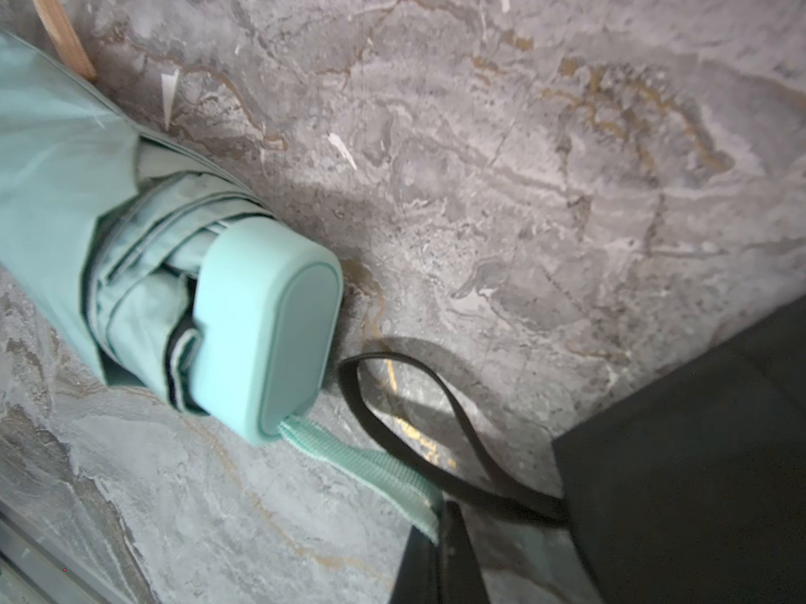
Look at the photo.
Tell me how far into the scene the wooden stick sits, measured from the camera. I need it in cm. 15.4
